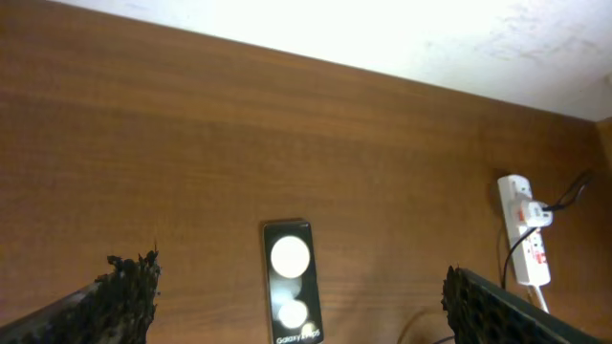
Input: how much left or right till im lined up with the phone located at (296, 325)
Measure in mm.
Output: 12 to the left
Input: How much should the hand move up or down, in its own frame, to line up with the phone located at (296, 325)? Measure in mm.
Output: 294 down
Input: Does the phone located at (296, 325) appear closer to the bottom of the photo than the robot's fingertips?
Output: yes
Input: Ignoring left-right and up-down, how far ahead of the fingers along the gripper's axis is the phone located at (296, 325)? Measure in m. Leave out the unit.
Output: 0.211
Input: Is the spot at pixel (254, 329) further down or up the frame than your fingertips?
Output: down
